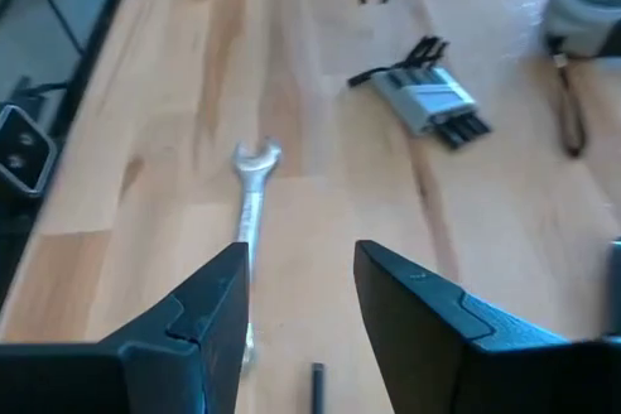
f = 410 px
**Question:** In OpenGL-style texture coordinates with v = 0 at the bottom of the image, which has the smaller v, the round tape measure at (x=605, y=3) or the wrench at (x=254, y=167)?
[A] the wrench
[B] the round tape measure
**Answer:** A

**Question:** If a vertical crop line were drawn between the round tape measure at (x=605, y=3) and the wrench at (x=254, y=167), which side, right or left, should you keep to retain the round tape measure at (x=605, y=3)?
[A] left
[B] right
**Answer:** B

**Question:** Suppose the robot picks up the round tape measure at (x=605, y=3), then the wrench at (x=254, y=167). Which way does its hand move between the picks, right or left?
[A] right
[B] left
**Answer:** B

